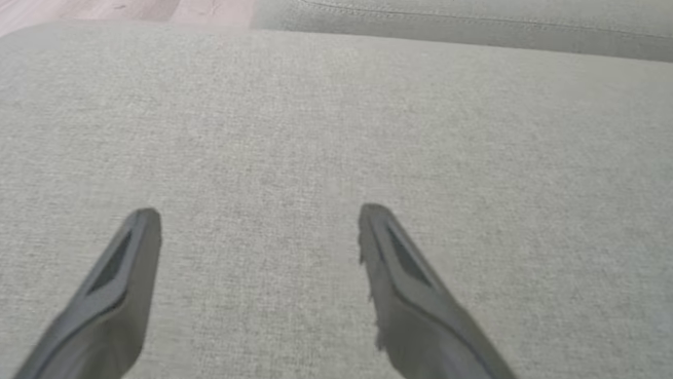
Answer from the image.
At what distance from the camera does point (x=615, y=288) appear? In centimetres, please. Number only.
22.0
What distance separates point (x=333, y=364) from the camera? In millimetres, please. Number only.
178
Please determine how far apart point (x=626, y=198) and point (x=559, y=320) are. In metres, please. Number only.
0.093
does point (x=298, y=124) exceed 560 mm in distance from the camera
No
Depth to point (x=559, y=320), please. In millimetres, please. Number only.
204
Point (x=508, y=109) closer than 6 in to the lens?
No
